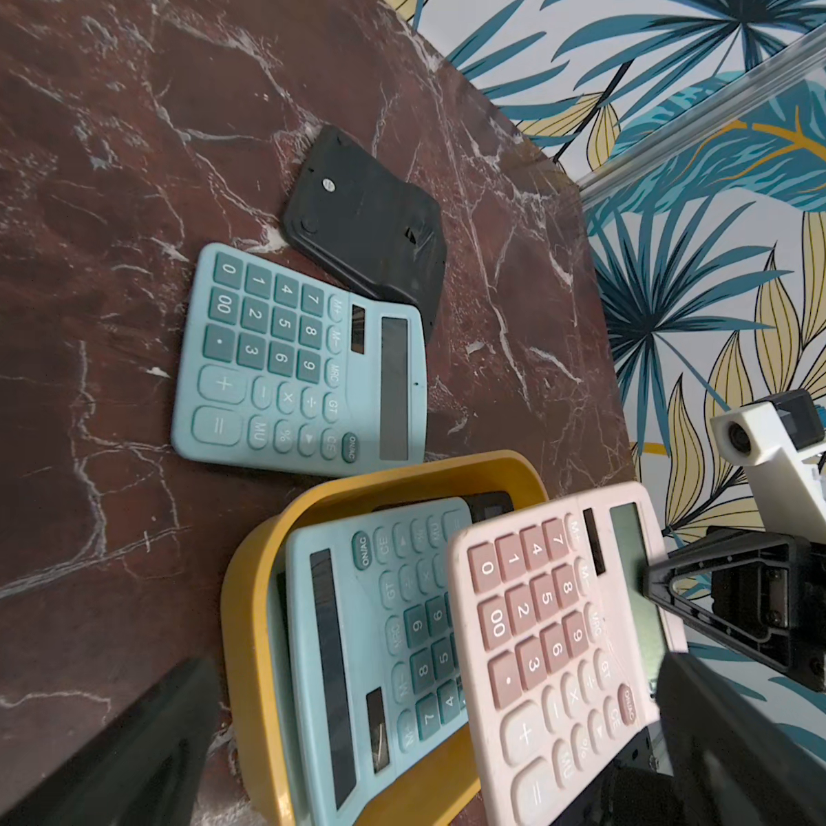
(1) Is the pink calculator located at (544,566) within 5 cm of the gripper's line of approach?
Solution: no
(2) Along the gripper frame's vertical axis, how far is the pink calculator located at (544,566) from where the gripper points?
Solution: Move the gripper 73 mm down.
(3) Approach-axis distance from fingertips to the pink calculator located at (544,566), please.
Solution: 103 mm or so.
